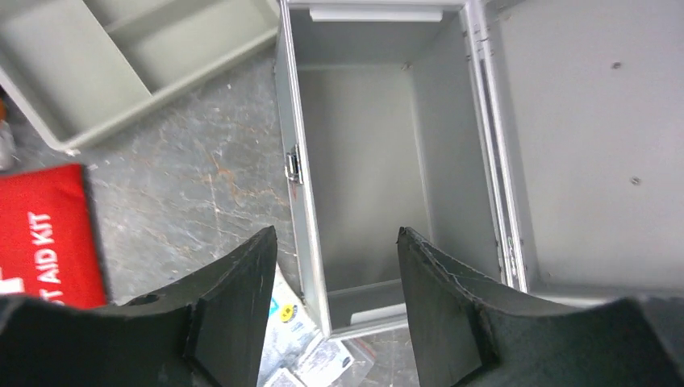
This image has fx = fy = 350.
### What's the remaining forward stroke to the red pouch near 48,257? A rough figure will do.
2 in

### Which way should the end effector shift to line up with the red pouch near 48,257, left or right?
Left

